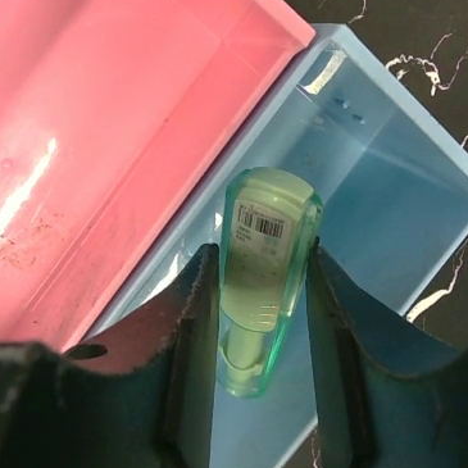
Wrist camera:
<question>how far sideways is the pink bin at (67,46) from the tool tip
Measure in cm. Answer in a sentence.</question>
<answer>Measured sideways from the fingers, the position of the pink bin at (67,46) is 6.5 centimetres to the left.</answer>
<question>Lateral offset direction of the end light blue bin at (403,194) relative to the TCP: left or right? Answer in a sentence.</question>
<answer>Relative to my fingers, the end light blue bin at (403,194) is on my right.</answer>
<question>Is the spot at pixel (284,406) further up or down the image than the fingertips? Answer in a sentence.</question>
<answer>The spot at pixel (284,406) is further down in the image.</answer>
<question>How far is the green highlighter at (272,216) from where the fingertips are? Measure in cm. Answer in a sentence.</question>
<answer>Measured from the fingertips, the green highlighter at (272,216) is 2.6 centimetres away.</answer>
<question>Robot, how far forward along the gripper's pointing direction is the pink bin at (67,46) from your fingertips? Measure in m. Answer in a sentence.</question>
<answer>The approach-axis offset between the TCP and the pink bin at (67,46) is 0.061 metres.</answer>
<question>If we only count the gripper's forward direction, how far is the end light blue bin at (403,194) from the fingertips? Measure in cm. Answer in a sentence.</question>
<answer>The forward distance from the fingertips along the tool axis to the end light blue bin at (403,194) is 3.0 centimetres.</answer>
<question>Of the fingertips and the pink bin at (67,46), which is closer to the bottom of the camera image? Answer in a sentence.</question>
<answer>The fingertips are nearer the bottom of the camera image than the pink bin at (67,46).</answer>
